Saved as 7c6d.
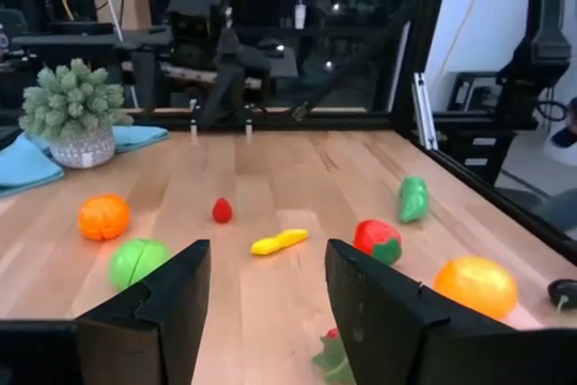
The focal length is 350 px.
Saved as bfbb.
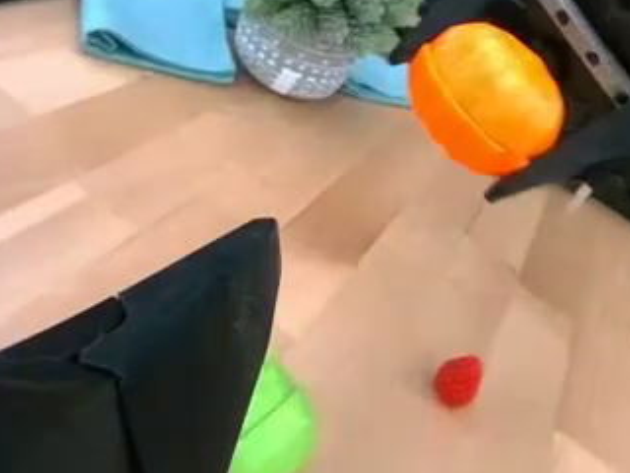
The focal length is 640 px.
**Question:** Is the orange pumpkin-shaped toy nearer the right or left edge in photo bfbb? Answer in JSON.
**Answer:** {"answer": "right"}

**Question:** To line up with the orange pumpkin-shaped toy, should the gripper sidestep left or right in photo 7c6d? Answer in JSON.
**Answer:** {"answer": "left"}

